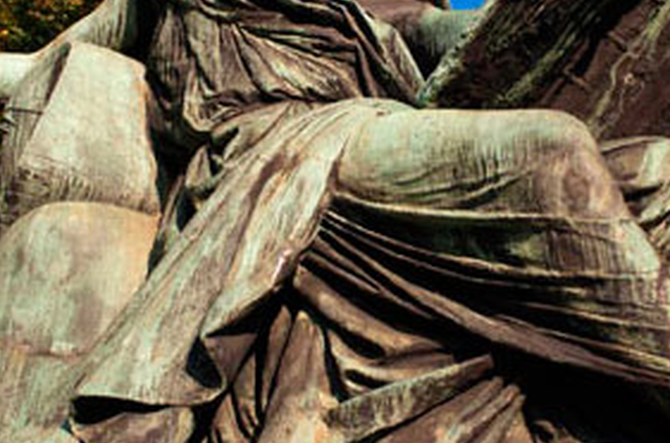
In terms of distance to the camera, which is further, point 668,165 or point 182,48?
point 182,48

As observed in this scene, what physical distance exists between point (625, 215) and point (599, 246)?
13 cm

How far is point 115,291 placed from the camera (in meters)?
4.35

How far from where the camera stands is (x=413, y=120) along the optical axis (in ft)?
13.3

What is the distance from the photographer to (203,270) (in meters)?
3.95

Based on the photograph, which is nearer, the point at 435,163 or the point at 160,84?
the point at 435,163

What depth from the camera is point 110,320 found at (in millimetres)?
4297

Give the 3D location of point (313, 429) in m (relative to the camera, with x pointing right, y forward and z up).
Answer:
(-0.06, 3.72, -0.55)

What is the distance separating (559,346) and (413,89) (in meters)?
1.38

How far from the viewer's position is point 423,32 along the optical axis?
16.2ft

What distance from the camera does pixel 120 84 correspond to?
4.87 metres

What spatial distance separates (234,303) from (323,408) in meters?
0.37

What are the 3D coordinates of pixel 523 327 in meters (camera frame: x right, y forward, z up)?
(0.51, 3.76, -0.29)

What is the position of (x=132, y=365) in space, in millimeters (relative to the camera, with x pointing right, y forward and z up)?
(-550, 3794, -390)

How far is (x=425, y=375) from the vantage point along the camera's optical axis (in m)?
3.76

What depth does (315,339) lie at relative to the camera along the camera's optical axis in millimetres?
3929

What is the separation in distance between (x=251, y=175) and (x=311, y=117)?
304 mm

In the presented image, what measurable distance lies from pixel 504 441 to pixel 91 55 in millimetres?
2092

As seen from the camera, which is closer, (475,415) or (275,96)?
(475,415)

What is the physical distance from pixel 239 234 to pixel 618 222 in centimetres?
108

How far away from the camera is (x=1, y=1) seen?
47.3 feet
